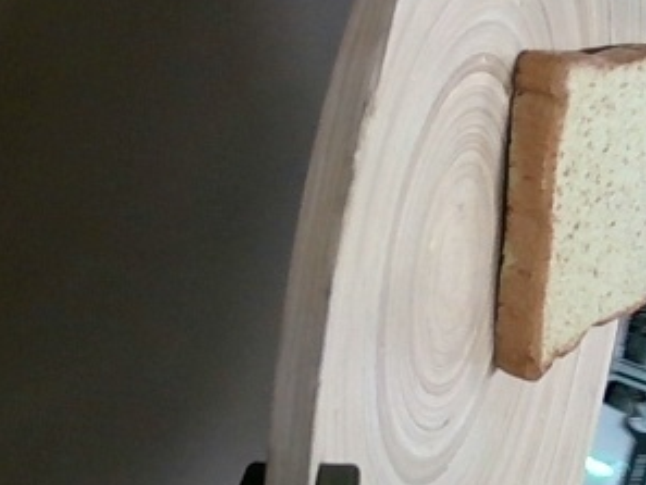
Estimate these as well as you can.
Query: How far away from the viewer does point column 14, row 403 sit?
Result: About 0.229 m
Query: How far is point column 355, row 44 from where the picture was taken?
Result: About 0.136 m
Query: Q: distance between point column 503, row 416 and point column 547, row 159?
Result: About 0.095 m
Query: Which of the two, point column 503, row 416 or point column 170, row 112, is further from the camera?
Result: Point column 503, row 416
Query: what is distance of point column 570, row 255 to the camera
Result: About 0.289 m
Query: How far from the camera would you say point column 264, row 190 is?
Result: About 0.313 m
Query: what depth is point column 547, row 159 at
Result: About 0.262 m
